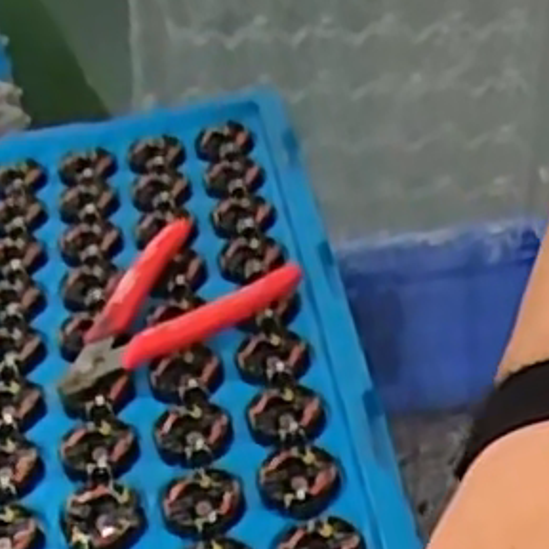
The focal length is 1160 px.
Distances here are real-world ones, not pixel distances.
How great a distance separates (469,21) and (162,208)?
9.45 inches

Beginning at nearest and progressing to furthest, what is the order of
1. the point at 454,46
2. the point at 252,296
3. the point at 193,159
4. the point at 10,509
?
the point at 10,509 < the point at 252,296 < the point at 193,159 < the point at 454,46

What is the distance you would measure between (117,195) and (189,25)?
0.15 meters

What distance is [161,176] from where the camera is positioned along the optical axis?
0.63 metres

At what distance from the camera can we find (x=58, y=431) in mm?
488

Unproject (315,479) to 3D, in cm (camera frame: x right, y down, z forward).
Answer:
(1.6, 8.0, 45.0)

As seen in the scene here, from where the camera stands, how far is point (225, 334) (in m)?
0.52

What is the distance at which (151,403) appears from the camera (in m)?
0.49

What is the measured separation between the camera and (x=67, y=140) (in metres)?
0.66

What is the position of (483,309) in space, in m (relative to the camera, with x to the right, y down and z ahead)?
(0.151, 0.025, 0.831)

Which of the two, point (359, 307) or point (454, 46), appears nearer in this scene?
point (454, 46)

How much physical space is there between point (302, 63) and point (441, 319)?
0.724ft

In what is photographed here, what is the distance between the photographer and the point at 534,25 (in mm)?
723

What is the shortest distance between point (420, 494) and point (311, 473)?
398 millimetres

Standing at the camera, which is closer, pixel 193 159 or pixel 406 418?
pixel 193 159

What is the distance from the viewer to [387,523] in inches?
16.18

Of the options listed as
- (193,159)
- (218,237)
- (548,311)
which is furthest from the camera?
(193,159)

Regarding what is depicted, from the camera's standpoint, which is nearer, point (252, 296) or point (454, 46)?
point (252, 296)

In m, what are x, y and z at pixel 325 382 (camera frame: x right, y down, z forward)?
(0.022, 0.046, 0.490)

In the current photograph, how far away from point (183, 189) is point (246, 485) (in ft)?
0.70

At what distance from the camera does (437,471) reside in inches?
33.23

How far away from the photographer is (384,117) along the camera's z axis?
0.75m

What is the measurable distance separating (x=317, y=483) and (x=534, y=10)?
1.281 feet
